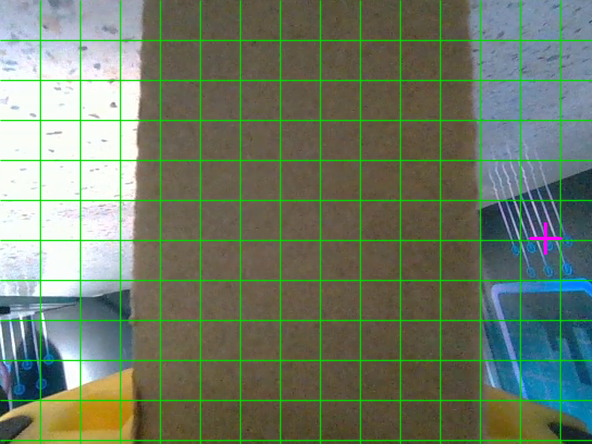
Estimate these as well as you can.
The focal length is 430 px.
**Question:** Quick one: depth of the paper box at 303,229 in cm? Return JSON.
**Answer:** {"estimate_cm": 5.3}

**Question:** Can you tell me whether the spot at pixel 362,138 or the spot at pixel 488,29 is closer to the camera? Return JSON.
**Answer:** {"estimate": "spot at pixel 362,138"}

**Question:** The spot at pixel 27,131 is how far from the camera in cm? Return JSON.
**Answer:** {"estimate_cm": 11.0}

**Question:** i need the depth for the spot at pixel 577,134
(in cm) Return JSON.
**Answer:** {"estimate_cm": 29.9}

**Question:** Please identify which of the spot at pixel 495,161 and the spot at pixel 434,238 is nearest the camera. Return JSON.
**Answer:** {"estimate": "spot at pixel 434,238"}

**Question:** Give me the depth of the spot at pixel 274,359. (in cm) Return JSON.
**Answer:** {"estimate_cm": 5.2}

